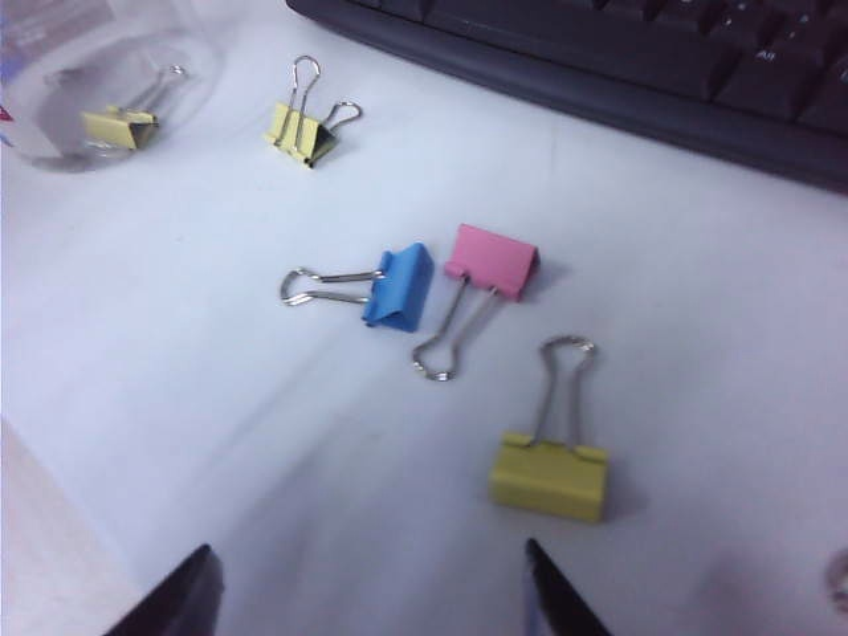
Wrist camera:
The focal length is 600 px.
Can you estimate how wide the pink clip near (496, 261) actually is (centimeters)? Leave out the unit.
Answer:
1.6
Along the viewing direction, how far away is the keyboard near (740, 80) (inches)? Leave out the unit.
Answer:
7.2
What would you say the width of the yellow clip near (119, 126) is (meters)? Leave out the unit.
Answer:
0.015
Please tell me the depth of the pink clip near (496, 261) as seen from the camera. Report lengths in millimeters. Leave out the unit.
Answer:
178
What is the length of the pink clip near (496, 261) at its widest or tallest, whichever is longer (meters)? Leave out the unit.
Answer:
0.025
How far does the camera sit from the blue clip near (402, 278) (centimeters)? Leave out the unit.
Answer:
17.9
